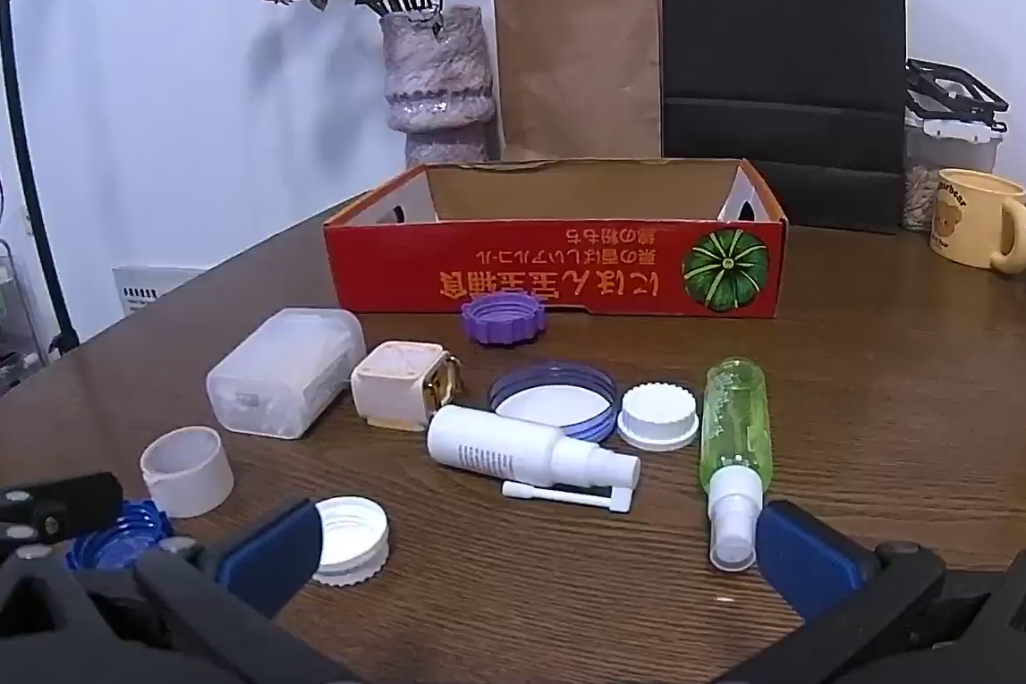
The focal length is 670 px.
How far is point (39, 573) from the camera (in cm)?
6.3
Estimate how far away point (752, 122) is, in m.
0.634
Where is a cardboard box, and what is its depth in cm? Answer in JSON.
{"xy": [554, 274], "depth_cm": 45.8}
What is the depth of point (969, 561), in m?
0.230
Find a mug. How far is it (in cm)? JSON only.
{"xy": [982, 219], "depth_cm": 51.0}
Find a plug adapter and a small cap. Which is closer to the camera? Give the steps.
Plug adapter: pixel (401, 384), depth ≈ 33.7 cm
Small cap: pixel (503, 320), depth ≈ 42.2 cm
Compare the depths: 33.7 < 42.2
Closer: plug adapter
